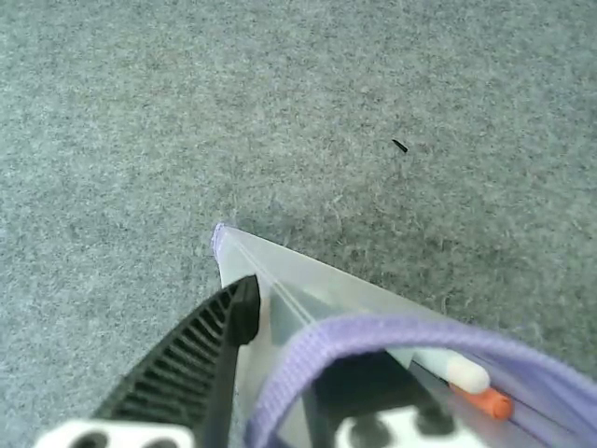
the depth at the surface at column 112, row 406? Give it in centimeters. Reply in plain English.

Somewhere near 8.0 centimeters.

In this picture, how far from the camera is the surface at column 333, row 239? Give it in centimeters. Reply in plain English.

Around 27.1 centimeters.

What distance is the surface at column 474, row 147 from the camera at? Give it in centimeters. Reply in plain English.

I'd say 28.0 centimeters.

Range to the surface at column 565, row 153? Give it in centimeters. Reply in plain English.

28.5 centimeters, roughly.

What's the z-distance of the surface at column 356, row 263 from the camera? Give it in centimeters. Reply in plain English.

27.2 centimeters.

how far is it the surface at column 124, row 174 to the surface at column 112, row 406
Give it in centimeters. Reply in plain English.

20.6 centimeters or so.

